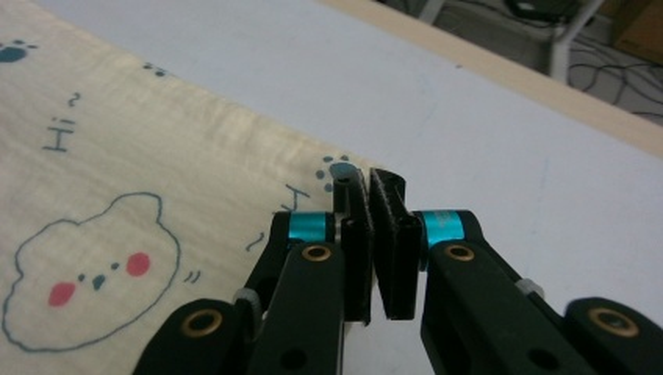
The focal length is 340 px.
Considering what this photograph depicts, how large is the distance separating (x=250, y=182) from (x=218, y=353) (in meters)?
0.11

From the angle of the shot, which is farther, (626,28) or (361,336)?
(626,28)

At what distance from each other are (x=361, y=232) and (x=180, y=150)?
0.380 ft

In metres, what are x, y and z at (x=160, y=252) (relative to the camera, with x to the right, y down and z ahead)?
(-0.066, 0.025, 0.131)

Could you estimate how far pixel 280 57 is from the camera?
0.689ft

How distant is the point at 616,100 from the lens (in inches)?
55.48

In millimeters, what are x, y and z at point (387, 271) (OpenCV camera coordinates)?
(13, 20, 82)

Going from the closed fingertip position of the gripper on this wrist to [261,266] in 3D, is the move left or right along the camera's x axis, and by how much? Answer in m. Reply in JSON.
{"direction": "left", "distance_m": 0.024}

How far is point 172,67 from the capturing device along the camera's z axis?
190 mm

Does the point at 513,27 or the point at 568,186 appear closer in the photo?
the point at 568,186

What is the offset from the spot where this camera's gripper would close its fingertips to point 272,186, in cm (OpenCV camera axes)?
(-3.6, -0.7, 4.4)

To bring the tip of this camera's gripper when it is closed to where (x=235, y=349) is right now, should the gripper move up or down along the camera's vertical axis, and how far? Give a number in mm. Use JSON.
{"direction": "down", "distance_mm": 19}

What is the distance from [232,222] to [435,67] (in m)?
0.17

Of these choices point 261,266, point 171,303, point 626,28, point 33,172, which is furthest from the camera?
point 626,28

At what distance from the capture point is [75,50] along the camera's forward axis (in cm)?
18.7

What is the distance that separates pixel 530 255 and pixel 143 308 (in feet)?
0.54

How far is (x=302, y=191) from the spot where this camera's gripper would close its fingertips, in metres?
0.05

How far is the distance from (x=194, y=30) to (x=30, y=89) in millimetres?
93

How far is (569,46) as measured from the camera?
1.61 m

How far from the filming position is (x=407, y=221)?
0.256ft

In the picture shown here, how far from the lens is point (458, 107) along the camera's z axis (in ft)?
0.69

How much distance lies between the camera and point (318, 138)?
17.7cm

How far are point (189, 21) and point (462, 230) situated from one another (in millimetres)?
218

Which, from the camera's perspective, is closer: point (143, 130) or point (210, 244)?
point (210, 244)

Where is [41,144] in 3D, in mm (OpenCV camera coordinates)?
(-129, -19, 150)

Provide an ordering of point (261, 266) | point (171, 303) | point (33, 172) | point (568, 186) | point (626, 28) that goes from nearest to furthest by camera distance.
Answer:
point (261, 266) < point (171, 303) < point (33, 172) < point (568, 186) < point (626, 28)

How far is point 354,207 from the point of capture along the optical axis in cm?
8.7
